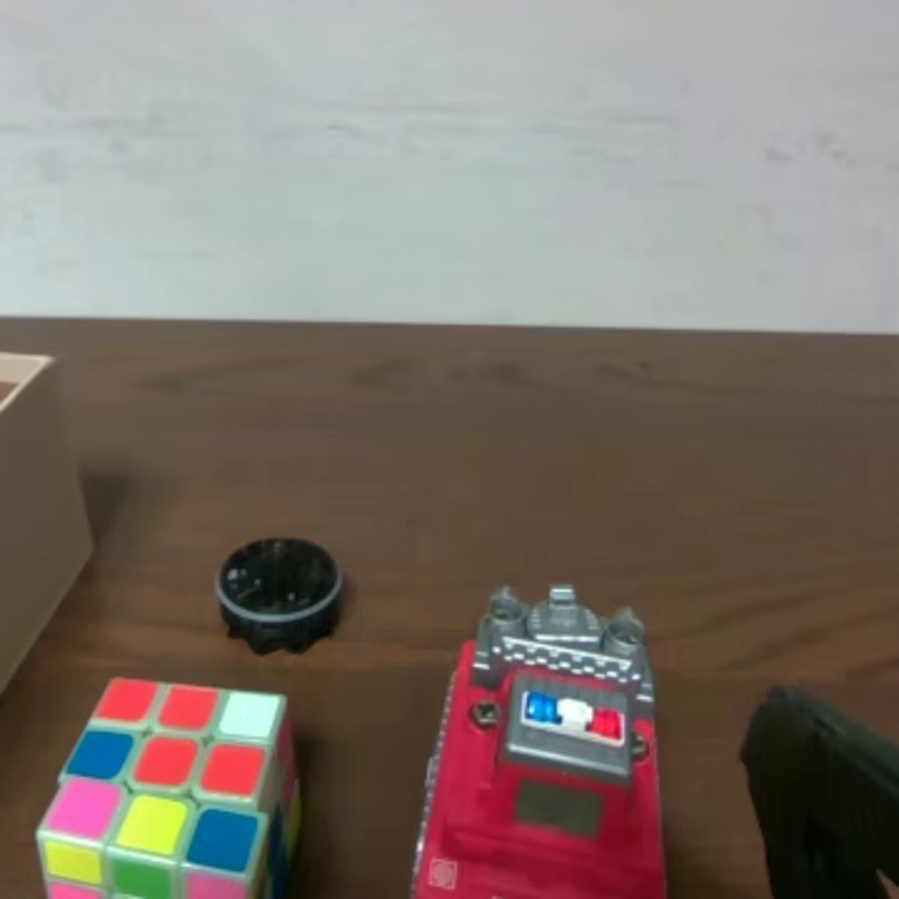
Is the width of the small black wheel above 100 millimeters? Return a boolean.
False
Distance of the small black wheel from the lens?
Approx. 339 millimeters.
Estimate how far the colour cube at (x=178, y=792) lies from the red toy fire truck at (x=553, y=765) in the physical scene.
Approx. 96 millimeters.
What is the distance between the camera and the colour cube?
Approx. 210 millimeters.
